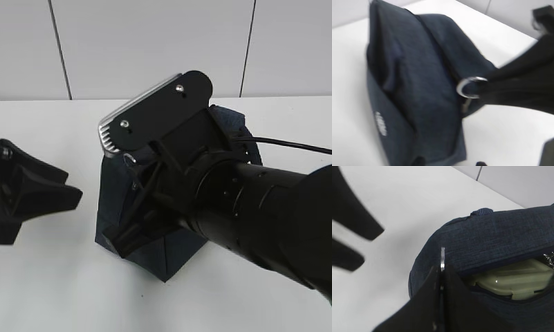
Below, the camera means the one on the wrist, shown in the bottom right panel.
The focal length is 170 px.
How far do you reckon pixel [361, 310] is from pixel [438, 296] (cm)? about 25.4 centimeters
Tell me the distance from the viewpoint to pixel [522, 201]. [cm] about 54.9 centimeters
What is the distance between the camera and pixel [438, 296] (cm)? about 9.0 centimeters
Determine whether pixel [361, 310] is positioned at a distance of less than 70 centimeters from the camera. yes
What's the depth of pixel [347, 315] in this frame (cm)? about 28.1 centimeters
